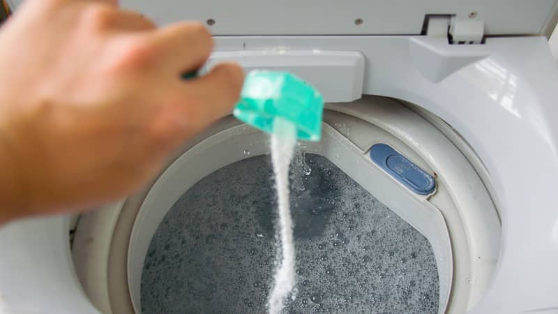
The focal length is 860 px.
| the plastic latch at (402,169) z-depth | 0.953 m |
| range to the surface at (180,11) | 0.814 m |
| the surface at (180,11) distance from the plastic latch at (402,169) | 0.309 m |
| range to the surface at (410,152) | 0.962 m |
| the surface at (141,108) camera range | 0.515 m |
